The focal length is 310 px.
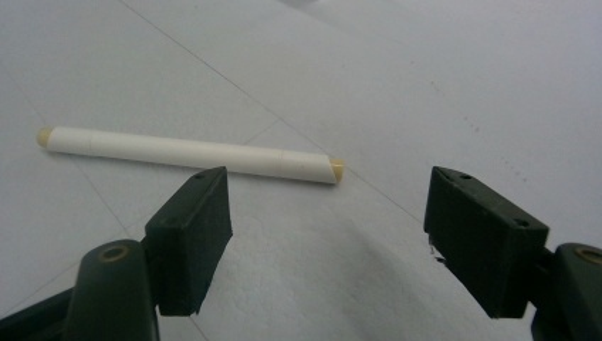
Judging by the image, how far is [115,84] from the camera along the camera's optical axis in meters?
0.19

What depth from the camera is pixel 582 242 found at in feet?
0.45

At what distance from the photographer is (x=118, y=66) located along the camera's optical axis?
196 mm

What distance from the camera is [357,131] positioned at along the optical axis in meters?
0.17

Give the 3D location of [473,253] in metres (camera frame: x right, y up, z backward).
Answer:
(0.044, -0.021, -0.077)

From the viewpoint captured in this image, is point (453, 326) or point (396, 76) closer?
point (453, 326)

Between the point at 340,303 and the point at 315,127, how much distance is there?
0.298 feet

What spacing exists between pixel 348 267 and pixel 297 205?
36 mm

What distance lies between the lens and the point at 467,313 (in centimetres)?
11.8

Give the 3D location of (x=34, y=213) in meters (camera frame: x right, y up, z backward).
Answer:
(-0.119, -0.020, -0.137)

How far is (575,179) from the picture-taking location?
0.15m

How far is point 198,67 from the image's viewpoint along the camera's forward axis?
19.7 cm

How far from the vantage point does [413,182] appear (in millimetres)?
151

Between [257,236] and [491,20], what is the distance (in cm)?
24.4

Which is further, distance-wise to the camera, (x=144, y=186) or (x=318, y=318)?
(x=144, y=186)

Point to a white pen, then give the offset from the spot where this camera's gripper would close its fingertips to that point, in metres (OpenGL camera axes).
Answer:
(188,154), offset (-0.062, 0.014, -0.034)

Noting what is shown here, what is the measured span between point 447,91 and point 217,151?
14.3 centimetres

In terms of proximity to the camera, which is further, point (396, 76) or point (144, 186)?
point (396, 76)
